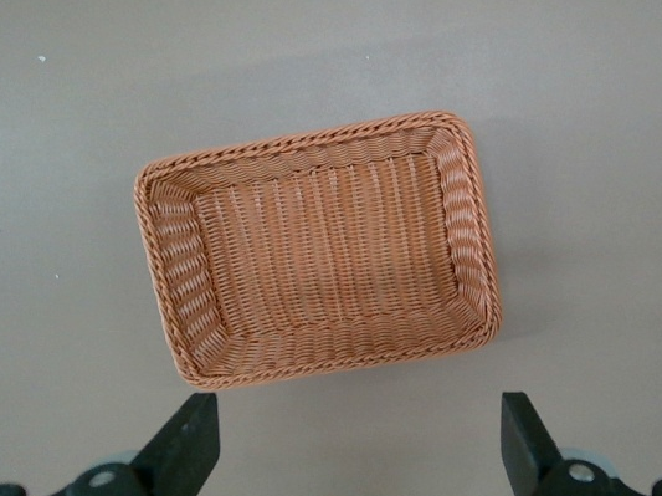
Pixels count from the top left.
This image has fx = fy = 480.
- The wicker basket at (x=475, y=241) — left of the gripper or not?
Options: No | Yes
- No
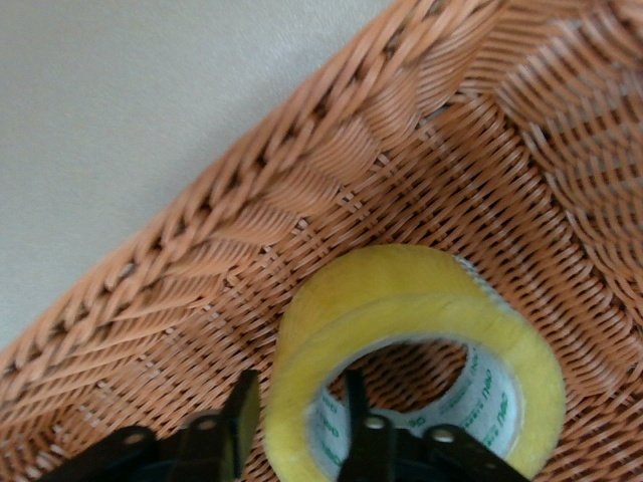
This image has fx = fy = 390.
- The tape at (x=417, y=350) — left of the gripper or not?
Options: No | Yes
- No
